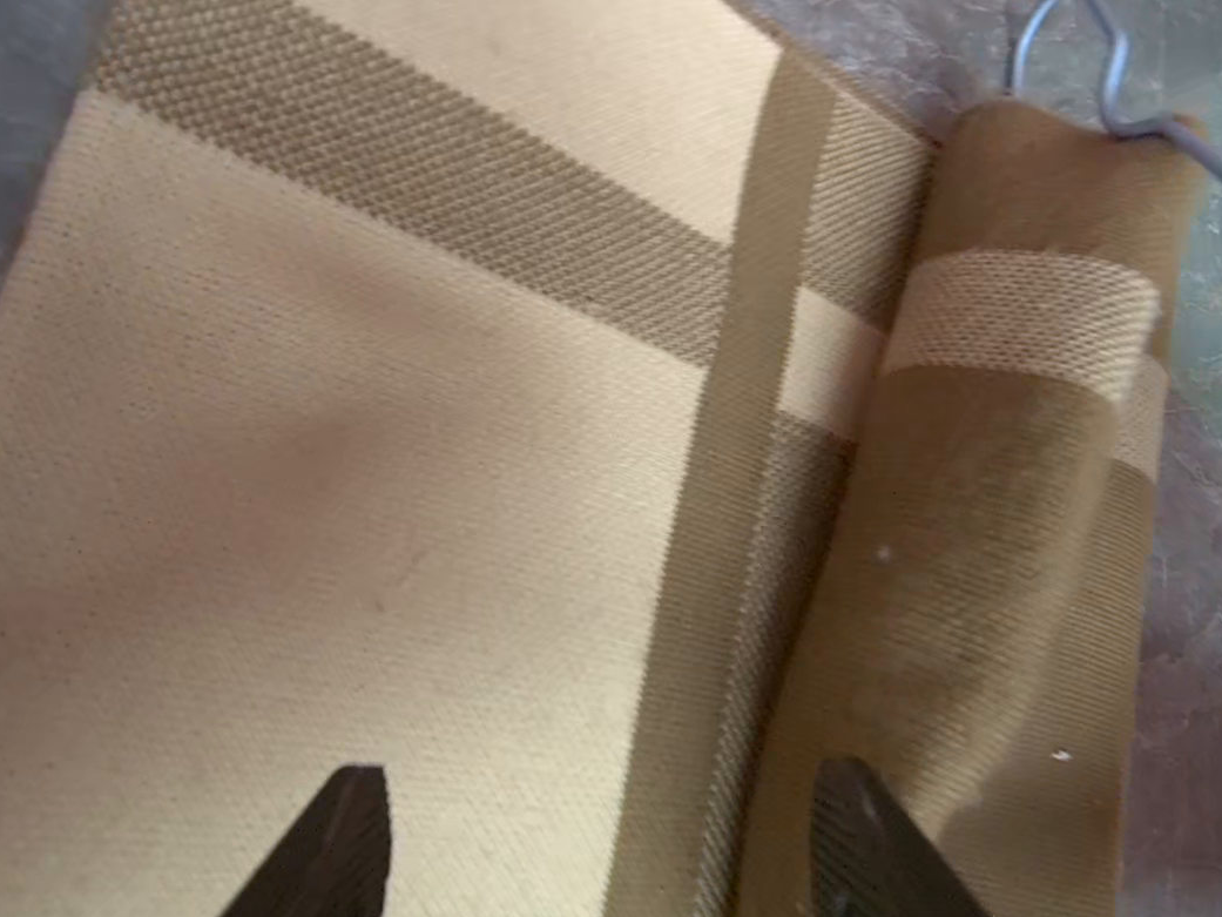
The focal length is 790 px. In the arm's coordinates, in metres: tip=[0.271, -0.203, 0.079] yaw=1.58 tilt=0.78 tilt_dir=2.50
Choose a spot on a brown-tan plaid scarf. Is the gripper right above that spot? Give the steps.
Brown-tan plaid scarf: at (392, 457)
Going straight down, the gripper lands at: (434, 680)
Gap right in the image ≈ -0.009 m
Gap up in the image ≈ 0.038 m
Image right, in the arm's axes = (cos(yaw), sin(yaw)) = (cos(1.58), sin(1.58)) = (-0.009, 1.000)
Image up, in the arm's axes = (-sin(yaw), cos(yaw)) = (-1.000, -0.009)
Move = gap right × image right + gap up × image up = -0.009 × (-0.009, 1.000) + 0.038 × (-1.000, -0.009) = (-0.038, -0.009) m
New position = tip + move = (0.271, -0.203) + (-0.038, -0.009) = (0.233, -0.212) m
Distance to move = √((-0.038)² + (-0.009)²) = 0.039 m
Lined up (within 0.02 m)? 0.039 ≥ 0.02, so no
